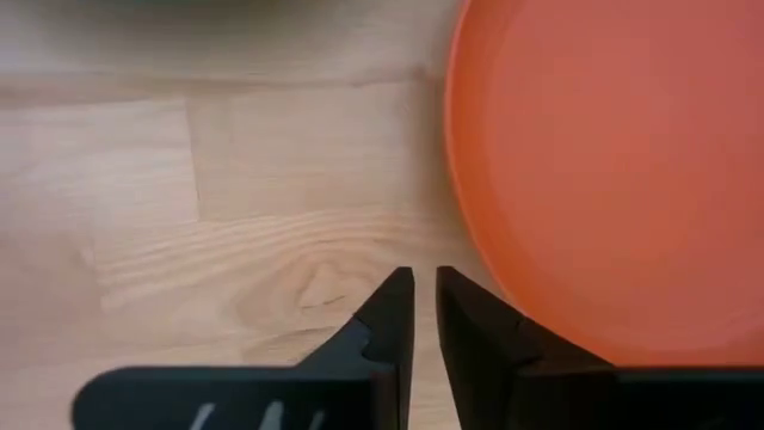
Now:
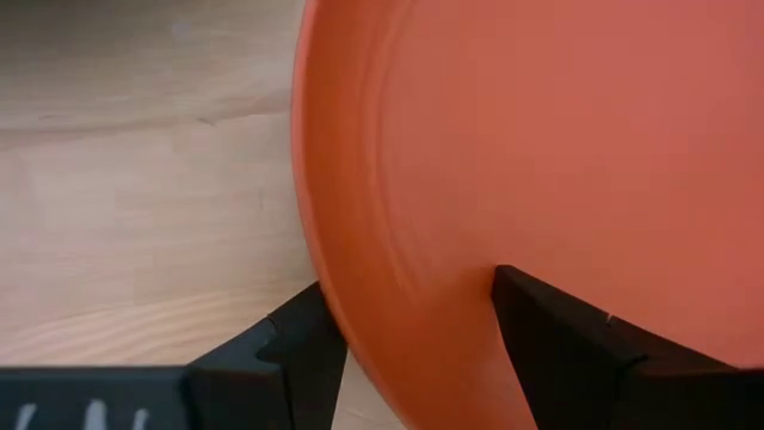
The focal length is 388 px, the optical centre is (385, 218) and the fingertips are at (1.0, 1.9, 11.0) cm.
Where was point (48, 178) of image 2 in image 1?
[250, 118]
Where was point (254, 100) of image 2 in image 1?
[390, 72]
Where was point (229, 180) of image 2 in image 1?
[369, 129]
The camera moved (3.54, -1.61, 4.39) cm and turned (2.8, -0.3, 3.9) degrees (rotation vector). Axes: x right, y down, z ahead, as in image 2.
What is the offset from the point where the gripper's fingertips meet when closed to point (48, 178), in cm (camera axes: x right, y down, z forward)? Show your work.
Match in image 1: (250, 118)
Lens distortion: small
Without the rotation = (250, 118) rotated by (-2.8, 0.3, -3.9) degrees = (248, 147)
Parallax in x = 248 − 48 = 200 px
Pixels from centre = 248 − 385 = -137 px
Depth = (focal length × move right − pixels from centre × move ahead) / parallax = (388 × 3.54 − (-137) × 4.39) / 200 = (1373.52 − (-601.43)) / 200 = 1974.95 / 200 = 9.9 cm
Right of the camera = (x − centre x) × depth / focal length = (48 − 385) × 9.9 / 388 = -8.6 cm
Down from the camera = (y − centre y) × depth / focal length = (178 − 218) × 9.9 / 388 = -1.0 cm
From the fingertips = (right, down, depth) − fingertips = (-8.6, -1.0, 9.9) − (1.0, 1.9, 11.0) = (-9.6, -2.9, -1.1) cm
Is that point where the fingertips would close? no
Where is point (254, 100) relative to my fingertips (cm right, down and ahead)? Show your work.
Match in image 1: (390, 72)
Lens distortion: small
Without the rotation = (390, 72) rotated by (-2.8, 0.3, -3.9) degrees = (383, 93)
Parallax in x = 383 − 254 = 129 px
Pixels from centre = 383 − 385 = -2 px
Depth = (focal length × move right − pixels from centre × move ahead) / parallax = (388 × 3.54 − (-2) × 4.39) / 129 = (1373.52 − (-8.78)) / 129 = 1382.3 / 129 = 10.7 cm
Right of the camera = (x − centre x) × depth / focal length = (254 − 385) × 10.7 / 388 = -3.6 cm
Down from the camera = (y − centre y) × depth / focal length = (100 − 218) × 10.7 / 388 = -3.3 cm
From the fingertips = (right, down, depth) − fingertips = (-3.6, -3.3, 10.7) − (1.0, 1.9, 11.0) = (-4.6, -5.2, -0.3) cm
Is that point where the fingertips would close? no
